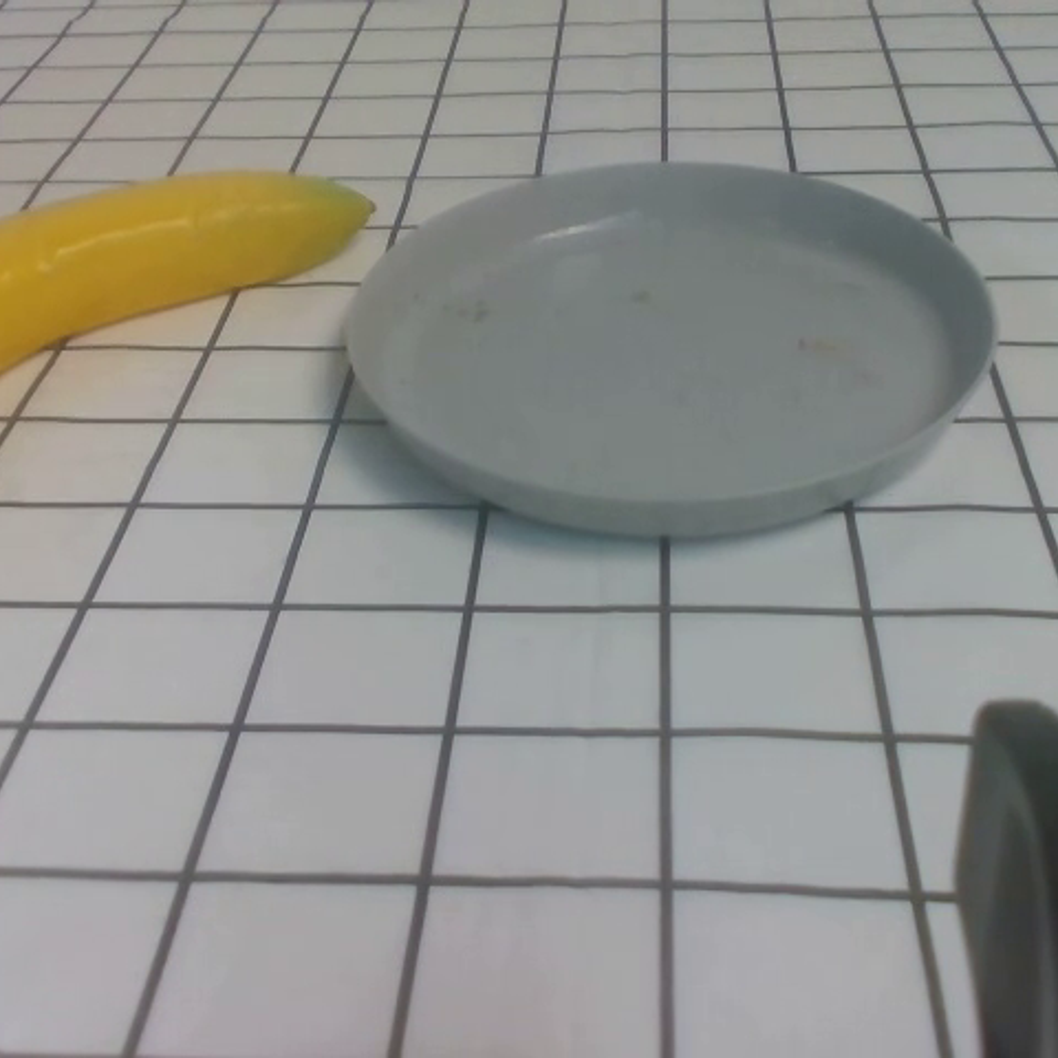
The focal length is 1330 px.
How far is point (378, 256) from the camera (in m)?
0.483
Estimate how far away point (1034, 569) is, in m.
0.339
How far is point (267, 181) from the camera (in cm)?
45.3
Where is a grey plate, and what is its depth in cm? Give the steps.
Pixel: (668, 353)
Edges: (347, 351), (992, 351)
Apparent size = 992 - 347 = 645 px
True size ≈ 18.9 cm
Depth = focal length × true size / apparent size = 1330 × 18.9 / 645 = 39.0 cm
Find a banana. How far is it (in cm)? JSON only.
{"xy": [73, 254], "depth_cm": 41.1}
